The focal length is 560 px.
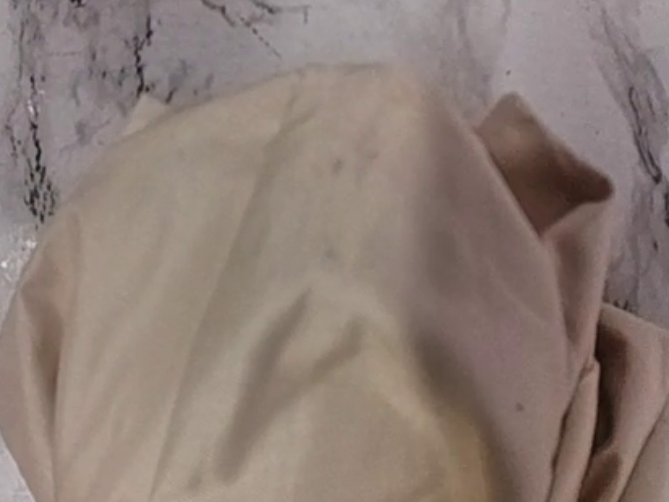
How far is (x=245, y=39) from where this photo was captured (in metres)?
0.103

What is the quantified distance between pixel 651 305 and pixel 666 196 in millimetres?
23

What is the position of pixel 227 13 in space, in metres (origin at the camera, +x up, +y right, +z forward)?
(0.047, -0.020, 0.103)

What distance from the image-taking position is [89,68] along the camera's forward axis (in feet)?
0.329

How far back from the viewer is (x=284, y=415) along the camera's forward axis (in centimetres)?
6.0

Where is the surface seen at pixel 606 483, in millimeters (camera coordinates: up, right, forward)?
(-40, 49, 85)

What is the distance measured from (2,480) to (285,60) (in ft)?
0.332

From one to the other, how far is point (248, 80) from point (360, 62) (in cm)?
2.2

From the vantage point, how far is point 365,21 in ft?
0.343

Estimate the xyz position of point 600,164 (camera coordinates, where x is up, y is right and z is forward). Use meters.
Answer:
(0.018, 0.055, 0.105)

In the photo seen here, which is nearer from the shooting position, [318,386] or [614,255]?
[318,386]

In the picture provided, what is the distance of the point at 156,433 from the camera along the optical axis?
0.199 ft

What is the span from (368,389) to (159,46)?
0.078 meters

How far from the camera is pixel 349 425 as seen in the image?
0.200 ft

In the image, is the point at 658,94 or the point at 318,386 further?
the point at 658,94

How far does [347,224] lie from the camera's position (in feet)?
0.232

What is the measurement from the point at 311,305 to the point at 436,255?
0.019 meters

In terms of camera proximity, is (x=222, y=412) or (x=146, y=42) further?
(x=146, y=42)

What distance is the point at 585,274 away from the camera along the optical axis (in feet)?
0.317

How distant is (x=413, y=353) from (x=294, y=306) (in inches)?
0.60

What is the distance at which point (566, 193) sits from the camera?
0.335 ft
